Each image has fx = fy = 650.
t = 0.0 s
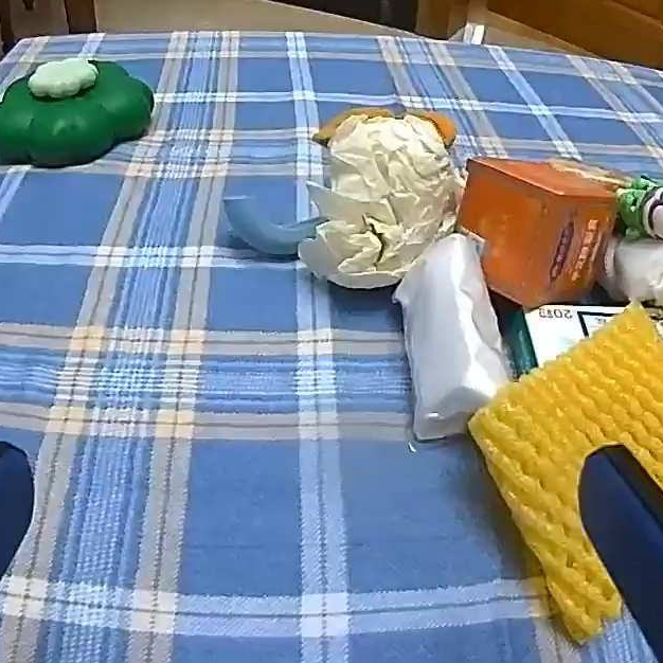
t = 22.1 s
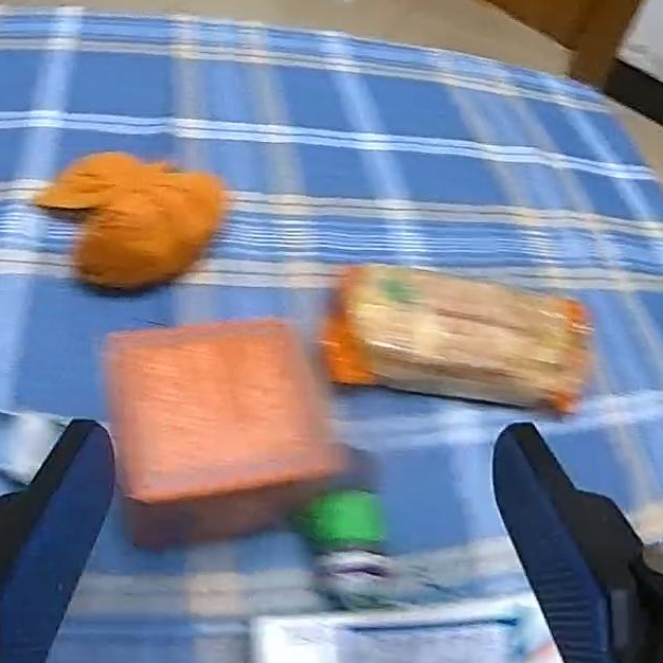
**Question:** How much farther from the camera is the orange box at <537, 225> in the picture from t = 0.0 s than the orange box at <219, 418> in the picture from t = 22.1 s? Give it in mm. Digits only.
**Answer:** 73

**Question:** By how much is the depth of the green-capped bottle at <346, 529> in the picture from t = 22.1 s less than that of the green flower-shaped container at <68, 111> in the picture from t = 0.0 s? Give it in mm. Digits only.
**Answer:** 158

